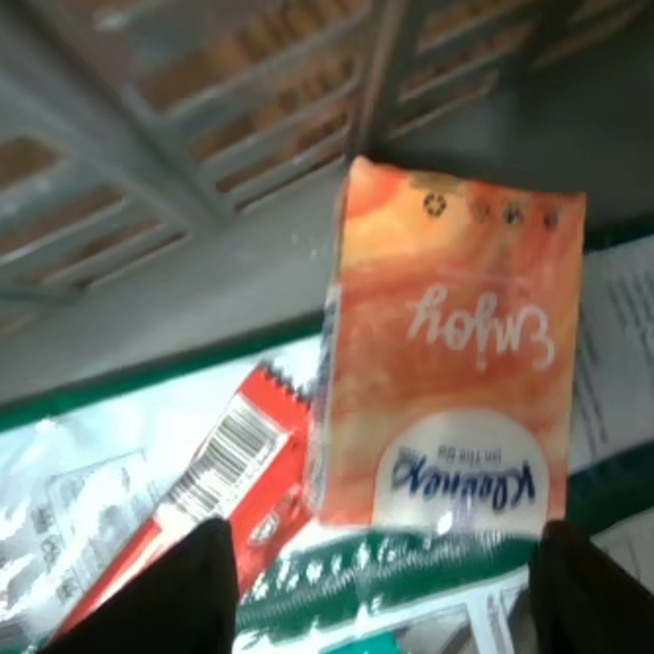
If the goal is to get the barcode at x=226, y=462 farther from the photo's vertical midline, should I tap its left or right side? Right.
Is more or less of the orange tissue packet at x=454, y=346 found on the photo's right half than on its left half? More.
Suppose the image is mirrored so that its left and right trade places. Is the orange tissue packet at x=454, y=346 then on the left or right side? Left.
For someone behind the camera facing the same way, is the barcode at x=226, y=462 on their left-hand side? Yes.
